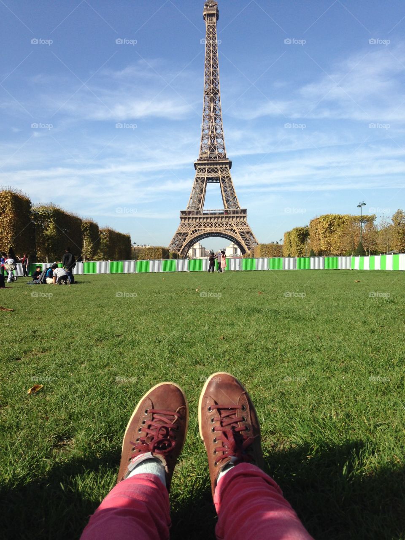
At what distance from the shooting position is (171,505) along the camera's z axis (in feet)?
5.29

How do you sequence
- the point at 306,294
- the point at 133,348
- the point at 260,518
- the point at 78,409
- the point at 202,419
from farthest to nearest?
1. the point at 306,294
2. the point at 133,348
3. the point at 78,409
4. the point at 202,419
5. the point at 260,518

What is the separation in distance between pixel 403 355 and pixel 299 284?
974cm

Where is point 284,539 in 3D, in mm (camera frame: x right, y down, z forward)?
(259, 848, 1052)

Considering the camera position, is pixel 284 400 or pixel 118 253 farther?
pixel 118 253

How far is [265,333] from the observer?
4.69 m

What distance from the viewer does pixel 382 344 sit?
12.7 feet

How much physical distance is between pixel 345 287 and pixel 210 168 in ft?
149

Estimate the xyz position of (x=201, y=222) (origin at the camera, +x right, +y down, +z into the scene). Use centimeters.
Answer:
(-16, -725, 5159)

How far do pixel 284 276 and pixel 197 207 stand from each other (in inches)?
1356

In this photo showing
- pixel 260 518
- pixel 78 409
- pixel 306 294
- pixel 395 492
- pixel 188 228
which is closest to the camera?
pixel 260 518

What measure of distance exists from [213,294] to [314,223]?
4500 centimetres

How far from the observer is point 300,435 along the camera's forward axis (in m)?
2.05

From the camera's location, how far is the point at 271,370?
10.5 ft

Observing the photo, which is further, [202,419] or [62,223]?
[62,223]

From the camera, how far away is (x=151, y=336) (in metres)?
4.64

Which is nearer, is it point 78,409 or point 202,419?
point 202,419

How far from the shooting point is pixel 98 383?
2973 millimetres

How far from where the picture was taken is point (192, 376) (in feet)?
10.0

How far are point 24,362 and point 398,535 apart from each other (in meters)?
3.63

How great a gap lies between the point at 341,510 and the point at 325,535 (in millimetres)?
166

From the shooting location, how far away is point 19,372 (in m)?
3.36

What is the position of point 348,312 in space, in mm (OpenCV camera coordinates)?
(2648, 778, 6078)
